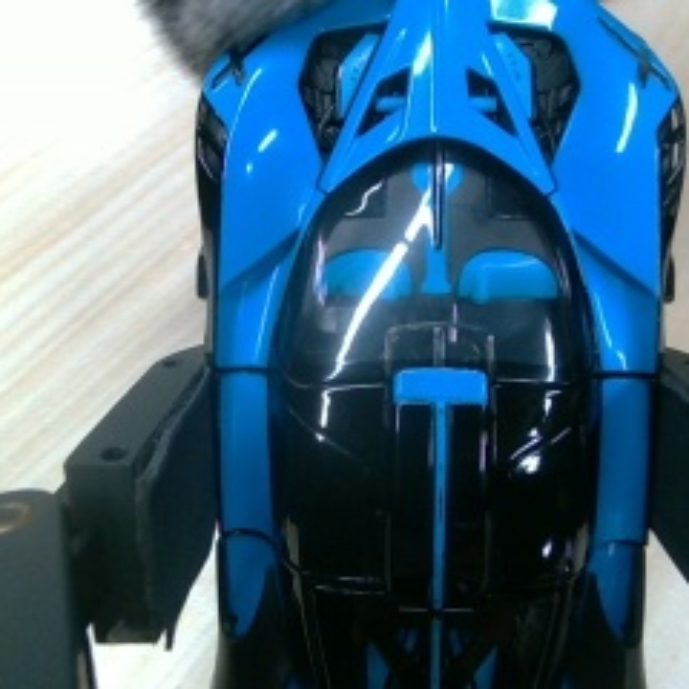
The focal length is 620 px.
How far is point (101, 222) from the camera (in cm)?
19.0
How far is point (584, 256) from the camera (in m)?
0.077
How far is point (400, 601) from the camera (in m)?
0.072
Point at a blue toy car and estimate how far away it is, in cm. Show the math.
Pixel: (443, 147)
Endpoints: (208, 343), (658, 343)
Apparent size = 658 - 208 = 450 px
True size: about 5.7 cm
Distance = focal length * true size / apparent size = 620 * 5.7 / 450 = 7.9 cm
